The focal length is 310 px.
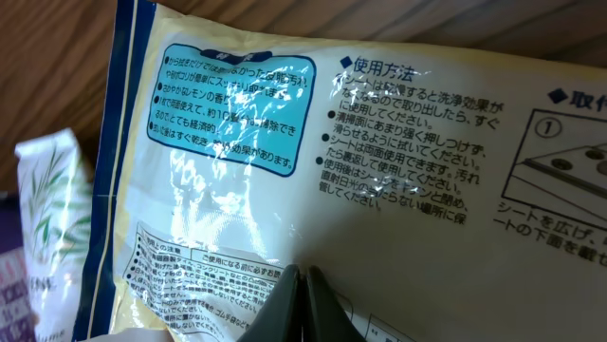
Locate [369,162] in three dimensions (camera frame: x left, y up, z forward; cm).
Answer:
(-2.0, 0.2, 8.8)

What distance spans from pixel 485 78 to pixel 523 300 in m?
0.058

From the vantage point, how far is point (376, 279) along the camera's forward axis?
0.294ft

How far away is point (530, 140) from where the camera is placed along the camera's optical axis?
7.5 cm

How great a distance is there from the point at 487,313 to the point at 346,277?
3.8cm

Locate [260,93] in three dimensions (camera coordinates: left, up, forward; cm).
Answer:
(1.3, 2.4, 9.6)

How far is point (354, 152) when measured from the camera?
0.291ft

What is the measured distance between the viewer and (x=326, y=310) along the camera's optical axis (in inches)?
2.59

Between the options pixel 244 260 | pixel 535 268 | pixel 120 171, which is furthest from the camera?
pixel 120 171

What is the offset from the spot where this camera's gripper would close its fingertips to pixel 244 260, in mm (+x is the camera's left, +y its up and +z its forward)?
(19, 4, 8)

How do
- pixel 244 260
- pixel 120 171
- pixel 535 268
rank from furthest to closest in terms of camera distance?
pixel 120 171 > pixel 244 260 > pixel 535 268

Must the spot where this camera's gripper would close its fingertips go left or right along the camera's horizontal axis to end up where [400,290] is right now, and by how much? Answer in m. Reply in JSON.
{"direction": "right", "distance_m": 0.029}

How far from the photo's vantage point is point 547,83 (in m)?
0.075

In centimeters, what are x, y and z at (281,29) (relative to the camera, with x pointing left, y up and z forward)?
(0.7, 4.9, 10.7)

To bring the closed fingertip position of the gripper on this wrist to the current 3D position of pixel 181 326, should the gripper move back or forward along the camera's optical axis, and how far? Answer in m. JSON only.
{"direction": "forward", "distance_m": 0.025}

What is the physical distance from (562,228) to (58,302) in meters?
0.207

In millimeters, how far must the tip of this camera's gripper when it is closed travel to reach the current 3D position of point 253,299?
19

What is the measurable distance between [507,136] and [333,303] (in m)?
0.059

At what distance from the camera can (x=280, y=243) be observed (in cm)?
9.8

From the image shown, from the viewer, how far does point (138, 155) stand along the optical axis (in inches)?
4.78

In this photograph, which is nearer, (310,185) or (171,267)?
(310,185)

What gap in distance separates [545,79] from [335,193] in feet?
0.198

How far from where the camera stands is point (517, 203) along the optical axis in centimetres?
7.7

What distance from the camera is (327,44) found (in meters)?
0.092

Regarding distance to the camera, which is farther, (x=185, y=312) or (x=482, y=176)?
(x=185, y=312)

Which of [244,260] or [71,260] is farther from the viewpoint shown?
[71,260]
